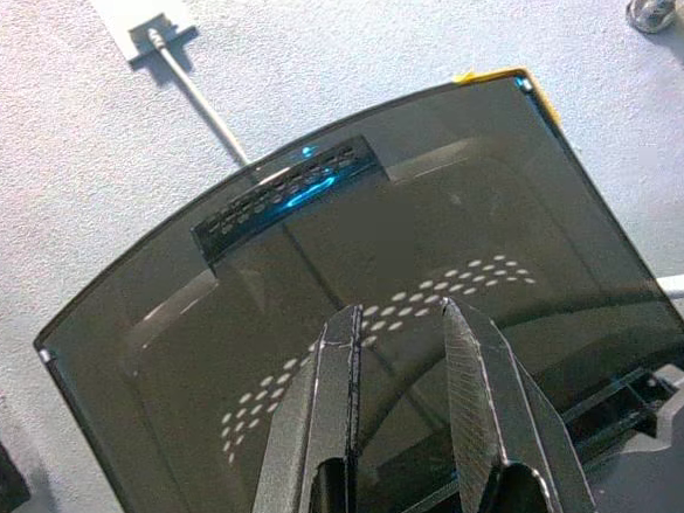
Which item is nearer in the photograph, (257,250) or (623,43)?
(257,250)

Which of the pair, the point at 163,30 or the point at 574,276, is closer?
the point at 574,276

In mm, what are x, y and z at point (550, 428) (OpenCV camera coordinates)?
(32, 27, 73)

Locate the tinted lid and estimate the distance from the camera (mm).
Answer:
(374,283), 355 mm

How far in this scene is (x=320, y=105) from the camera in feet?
1.894

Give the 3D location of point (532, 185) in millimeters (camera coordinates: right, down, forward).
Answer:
(153, -58, 380)

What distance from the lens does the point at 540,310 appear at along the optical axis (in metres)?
0.355

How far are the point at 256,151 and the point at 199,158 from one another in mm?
69

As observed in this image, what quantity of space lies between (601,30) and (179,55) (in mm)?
544

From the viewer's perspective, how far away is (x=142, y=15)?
560 millimetres

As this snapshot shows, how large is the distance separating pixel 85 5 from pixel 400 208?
498mm

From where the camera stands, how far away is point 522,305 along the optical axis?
355 millimetres

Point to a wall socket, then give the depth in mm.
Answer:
(140, 13), 560 mm

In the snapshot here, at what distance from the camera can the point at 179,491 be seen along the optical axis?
12.98 inches

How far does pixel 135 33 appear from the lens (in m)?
0.561

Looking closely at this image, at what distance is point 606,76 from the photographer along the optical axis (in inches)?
24.21

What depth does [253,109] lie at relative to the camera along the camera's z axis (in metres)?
0.571

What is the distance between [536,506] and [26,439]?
588 mm

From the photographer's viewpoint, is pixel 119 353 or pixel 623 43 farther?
pixel 623 43
